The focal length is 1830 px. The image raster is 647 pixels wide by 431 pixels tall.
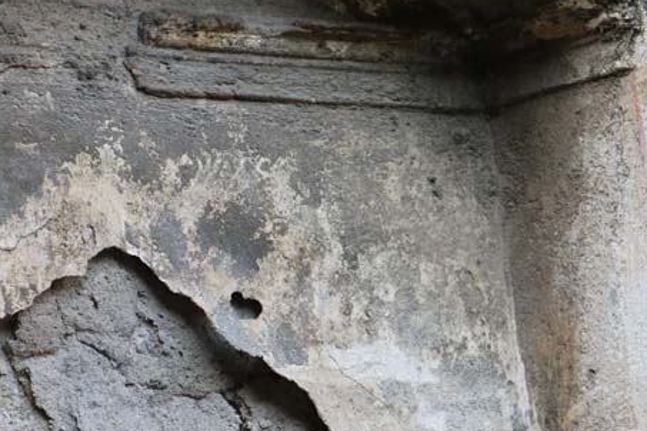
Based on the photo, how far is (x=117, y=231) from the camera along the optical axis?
2.76 m

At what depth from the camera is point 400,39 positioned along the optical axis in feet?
10.0

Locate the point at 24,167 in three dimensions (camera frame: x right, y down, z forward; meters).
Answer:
(-0.45, -0.07, 2.72)

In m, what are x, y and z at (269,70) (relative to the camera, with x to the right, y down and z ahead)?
(-0.09, -0.23, 2.94)

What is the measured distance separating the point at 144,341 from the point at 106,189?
24 centimetres

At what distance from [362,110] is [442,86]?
0.16 meters

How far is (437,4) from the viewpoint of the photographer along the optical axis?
3.03m

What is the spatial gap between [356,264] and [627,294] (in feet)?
1.40

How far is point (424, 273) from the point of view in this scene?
297cm

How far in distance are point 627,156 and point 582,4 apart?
248mm

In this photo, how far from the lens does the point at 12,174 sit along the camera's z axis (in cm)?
271

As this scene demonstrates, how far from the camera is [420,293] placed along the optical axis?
2958mm

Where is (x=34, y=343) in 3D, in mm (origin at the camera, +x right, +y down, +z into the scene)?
(-425, 188, 2683)

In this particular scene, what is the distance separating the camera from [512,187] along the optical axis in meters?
3.03

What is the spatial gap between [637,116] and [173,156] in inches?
28.1

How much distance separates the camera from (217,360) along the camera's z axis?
9.20ft

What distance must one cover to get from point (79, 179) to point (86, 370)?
0.94 feet

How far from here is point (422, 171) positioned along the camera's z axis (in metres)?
3.02
